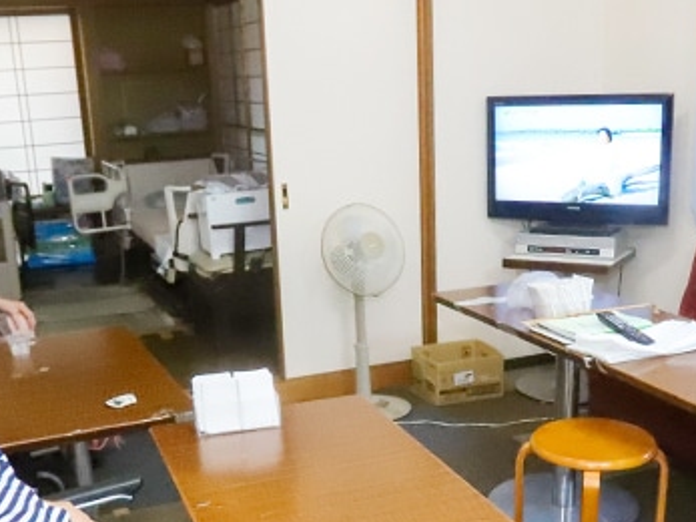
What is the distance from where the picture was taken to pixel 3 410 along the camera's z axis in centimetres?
237

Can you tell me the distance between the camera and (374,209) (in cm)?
400

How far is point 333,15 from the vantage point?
4364 millimetres

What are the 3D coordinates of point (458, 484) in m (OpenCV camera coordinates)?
(0.21, 0.42, 1.81)

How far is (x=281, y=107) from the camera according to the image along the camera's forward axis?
4353mm

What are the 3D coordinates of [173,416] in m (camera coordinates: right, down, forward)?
(-0.40, 0.36, 2.28)

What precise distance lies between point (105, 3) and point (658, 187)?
5.22 metres

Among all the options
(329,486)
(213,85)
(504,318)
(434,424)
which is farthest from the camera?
(213,85)

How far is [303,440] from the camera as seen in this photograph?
2078 mm

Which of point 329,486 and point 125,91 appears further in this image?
point 125,91

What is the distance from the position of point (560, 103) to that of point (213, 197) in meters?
1.67

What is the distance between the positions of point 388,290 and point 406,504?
2.78 metres

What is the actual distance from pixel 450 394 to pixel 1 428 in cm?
255

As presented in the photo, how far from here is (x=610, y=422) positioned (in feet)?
9.54

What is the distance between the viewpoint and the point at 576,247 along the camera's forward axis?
4253mm

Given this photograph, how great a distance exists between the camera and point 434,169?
4604mm

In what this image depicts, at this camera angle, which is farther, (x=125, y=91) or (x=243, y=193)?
(x=125, y=91)

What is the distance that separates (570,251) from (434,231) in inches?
27.1

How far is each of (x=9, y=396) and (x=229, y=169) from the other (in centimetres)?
487

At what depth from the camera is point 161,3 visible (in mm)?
8103

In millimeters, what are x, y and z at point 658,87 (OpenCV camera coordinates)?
(1375, -748, 4410)

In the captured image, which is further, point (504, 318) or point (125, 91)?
point (125, 91)

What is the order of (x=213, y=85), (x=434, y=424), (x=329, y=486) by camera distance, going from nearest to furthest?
1. (x=329, y=486)
2. (x=434, y=424)
3. (x=213, y=85)
